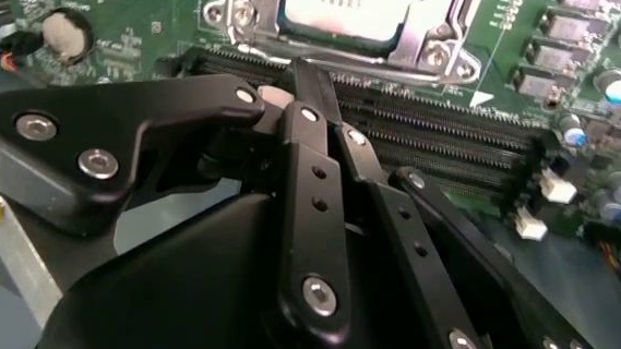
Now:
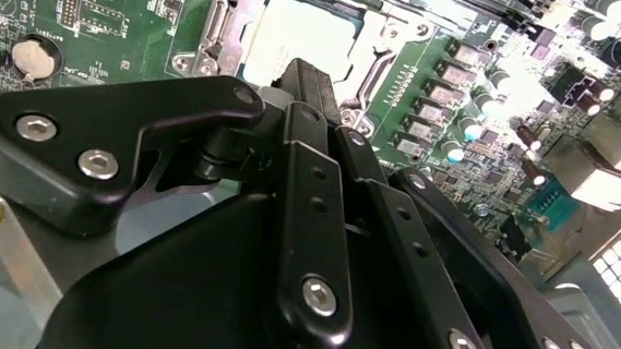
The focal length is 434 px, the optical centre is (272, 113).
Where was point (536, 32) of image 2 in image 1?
out of view
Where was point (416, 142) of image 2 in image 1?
[549, 78]
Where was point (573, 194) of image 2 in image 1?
out of view
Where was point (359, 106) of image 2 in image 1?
[453, 35]
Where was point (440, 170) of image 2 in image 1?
[595, 119]
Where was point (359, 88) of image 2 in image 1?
[449, 9]
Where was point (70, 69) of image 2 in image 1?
[103, 41]
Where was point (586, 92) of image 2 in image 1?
out of view
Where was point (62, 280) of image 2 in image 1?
on the gripper
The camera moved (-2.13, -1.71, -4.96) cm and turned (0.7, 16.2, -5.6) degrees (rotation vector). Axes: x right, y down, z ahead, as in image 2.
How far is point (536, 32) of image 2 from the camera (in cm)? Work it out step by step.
Match in image 1: out of view, so can't triangulate
Depth by eye ≈ 17.0 cm
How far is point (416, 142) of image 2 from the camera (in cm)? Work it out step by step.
Match in image 1: (549, 78)
Lens distortion: small
With the camera's turn undone = (549, 78) rotated by (-0.7, -16.2, 5.6) degrees = (401, 106)
Shift in y = 106 - 142 = -36 px
Pixels from centre = 106 - 113 = -7 px
Depth = (focal length * move down - pixels from centre * move ahead) / shift = (434 * (-1.71) - (-7) * (-4.96)) / (-36) = (-742.14 - 34.72) / (-36) = -776.86 / (-36) = 21.6 cm
